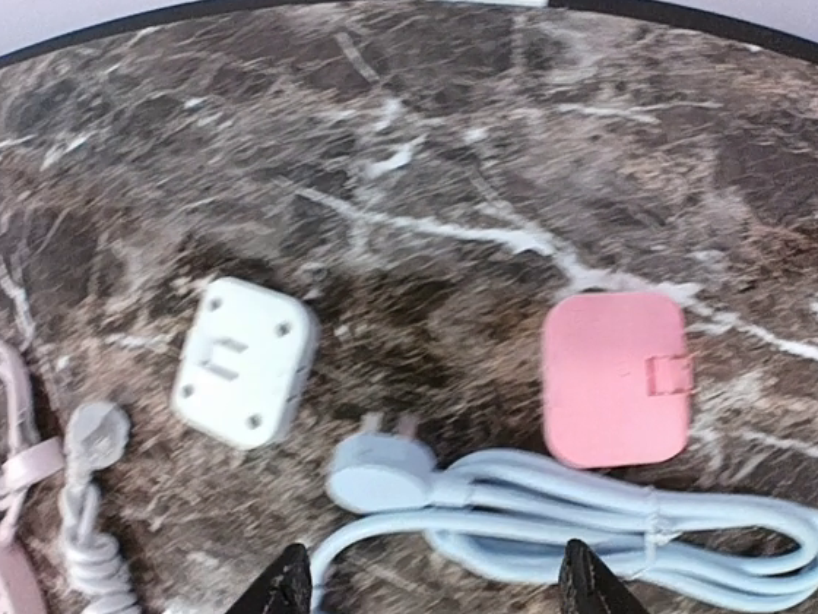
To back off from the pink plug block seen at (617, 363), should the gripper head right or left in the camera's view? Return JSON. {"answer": "left"}
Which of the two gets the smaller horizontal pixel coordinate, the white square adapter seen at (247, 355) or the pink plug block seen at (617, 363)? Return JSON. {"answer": "the white square adapter"}
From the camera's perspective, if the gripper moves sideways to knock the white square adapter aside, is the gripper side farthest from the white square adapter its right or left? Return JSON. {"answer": "right"}
